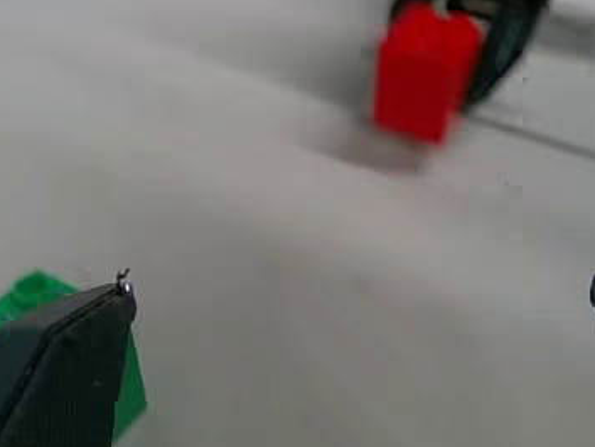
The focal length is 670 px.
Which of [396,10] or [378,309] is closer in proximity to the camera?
[378,309]

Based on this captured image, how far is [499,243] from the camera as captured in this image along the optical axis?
0.247 m

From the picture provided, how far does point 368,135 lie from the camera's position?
0.300m

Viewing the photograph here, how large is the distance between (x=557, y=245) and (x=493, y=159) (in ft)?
0.186

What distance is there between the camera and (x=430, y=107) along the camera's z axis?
0.259 metres

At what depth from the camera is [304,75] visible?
1.106 feet

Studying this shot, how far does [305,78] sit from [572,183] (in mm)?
136

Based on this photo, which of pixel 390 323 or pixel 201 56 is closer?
pixel 390 323

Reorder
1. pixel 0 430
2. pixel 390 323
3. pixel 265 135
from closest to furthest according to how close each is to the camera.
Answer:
pixel 0 430 < pixel 390 323 < pixel 265 135

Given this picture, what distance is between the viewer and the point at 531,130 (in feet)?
1.012

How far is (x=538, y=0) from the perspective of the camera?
1.022ft

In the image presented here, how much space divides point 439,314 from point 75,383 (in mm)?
157

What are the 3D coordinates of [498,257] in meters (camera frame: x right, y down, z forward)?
(0.073, 0.012, 0.241)

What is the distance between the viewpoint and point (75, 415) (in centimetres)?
7.6

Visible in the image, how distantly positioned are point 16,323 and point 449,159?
0.771 ft

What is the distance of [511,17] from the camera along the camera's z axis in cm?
30.3

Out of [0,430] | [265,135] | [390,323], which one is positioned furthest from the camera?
[265,135]

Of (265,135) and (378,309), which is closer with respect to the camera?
(378,309)

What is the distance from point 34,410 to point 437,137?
0.225 metres

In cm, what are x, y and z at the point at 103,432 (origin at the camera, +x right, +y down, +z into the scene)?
(-2.5, 2.7, 8.6)

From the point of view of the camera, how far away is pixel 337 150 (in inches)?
11.39

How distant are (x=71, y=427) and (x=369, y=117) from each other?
253 millimetres

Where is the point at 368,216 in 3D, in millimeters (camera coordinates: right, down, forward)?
(27, -2, 256)
